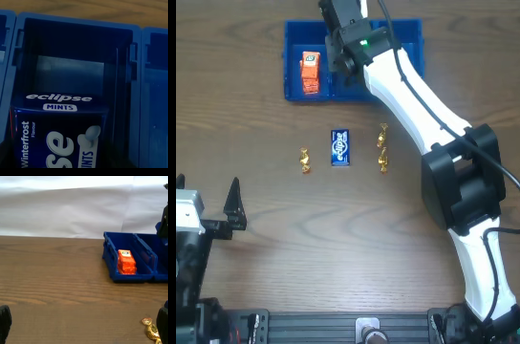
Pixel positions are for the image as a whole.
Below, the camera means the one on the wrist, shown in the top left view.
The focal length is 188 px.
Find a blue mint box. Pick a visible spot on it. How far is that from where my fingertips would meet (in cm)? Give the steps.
Where the fingertips would meet: at (59, 135), depth ≈ 9.9 cm
Blue mint box: at (59, 136), depth ≈ 6.8 cm
Forward = object depth − fingertip depth = 6.8 − 9.9 = -3.1 cm
Right of the fingertips ≈ 0.0 cm
Down from the fingertips ≈ -0.9 cm
Total distance = √(forward² + right² + down²) = √((-3.1)² + 0.0² + (-0.9)²) = 3.2 cm
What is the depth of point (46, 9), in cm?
24.4
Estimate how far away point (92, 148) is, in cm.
6.8
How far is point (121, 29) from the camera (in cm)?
14.9
